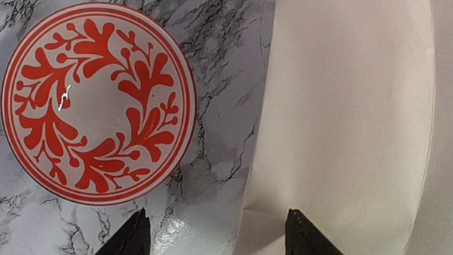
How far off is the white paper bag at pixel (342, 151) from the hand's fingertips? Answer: 2.4 in.
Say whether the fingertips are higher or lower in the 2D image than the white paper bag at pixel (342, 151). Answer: Lower.
